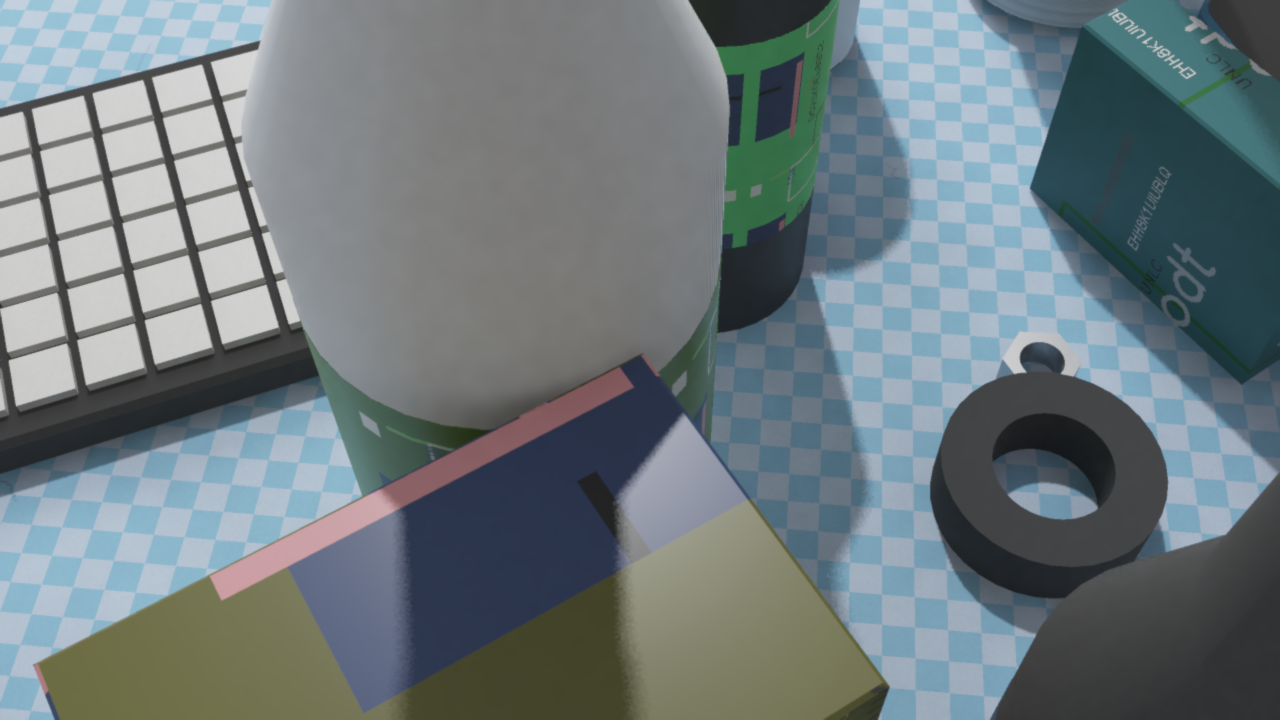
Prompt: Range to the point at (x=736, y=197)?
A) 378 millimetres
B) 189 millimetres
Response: A) 378 millimetres

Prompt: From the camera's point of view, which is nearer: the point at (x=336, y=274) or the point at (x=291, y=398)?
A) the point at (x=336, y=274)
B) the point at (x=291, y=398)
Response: A) the point at (x=336, y=274)

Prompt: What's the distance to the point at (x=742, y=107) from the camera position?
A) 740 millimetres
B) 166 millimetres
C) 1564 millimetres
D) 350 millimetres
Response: D) 350 millimetres

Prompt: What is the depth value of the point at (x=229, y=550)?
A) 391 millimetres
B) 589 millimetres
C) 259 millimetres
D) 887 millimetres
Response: A) 391 millimetres

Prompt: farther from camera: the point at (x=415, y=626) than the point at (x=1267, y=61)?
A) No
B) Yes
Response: A) No

